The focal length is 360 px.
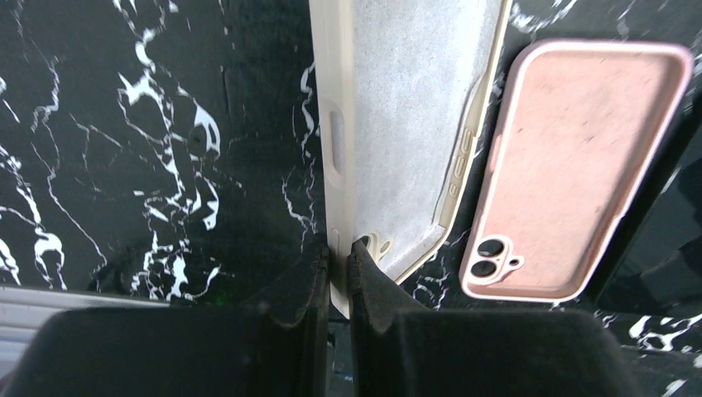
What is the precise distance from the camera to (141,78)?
17.8 centimetres

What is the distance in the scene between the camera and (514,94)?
0.17 meters

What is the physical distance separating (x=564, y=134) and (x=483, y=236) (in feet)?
0.23

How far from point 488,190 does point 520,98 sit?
0.05m

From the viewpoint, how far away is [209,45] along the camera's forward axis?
0.17m

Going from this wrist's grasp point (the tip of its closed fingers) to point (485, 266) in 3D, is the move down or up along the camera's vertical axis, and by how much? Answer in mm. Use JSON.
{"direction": "down", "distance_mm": 24}

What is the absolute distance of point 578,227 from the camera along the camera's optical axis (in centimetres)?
20.5

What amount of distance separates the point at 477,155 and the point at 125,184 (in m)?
0.20

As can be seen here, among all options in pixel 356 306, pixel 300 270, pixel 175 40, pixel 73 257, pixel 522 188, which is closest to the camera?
pixel 356 306

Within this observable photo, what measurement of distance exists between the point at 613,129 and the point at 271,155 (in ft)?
0.57

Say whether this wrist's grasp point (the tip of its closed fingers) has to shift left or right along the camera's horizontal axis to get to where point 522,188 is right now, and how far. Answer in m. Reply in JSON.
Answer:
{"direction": "right", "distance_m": 0.100}

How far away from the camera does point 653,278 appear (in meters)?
0.22

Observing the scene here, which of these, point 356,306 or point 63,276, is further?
point 63,276

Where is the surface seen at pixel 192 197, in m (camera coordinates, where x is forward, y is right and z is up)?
(0.213, -0.091, 0.003)

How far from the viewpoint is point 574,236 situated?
0.21 m

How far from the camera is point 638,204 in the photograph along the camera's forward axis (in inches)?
7.73

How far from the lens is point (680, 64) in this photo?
0.514ft

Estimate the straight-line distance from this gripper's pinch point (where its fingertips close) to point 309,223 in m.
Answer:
0.07

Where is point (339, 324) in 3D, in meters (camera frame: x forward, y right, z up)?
(0.273, -0.004, -0.094)

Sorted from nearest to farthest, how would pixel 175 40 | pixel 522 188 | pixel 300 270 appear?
pixel 300 270 < pixel 175 40 < pixel 522 188

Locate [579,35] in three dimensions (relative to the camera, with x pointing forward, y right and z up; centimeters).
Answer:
(15.8, 10.5, 7.4)

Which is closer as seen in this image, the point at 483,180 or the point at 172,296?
the point at 483,180

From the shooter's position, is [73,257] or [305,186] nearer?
[305,186]

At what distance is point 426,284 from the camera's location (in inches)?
9.38

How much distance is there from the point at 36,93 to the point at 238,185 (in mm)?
112

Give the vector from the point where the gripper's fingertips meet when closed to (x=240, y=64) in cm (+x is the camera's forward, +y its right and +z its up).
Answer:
(2.3, -4.8, 8.4)

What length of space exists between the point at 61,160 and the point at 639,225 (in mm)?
335
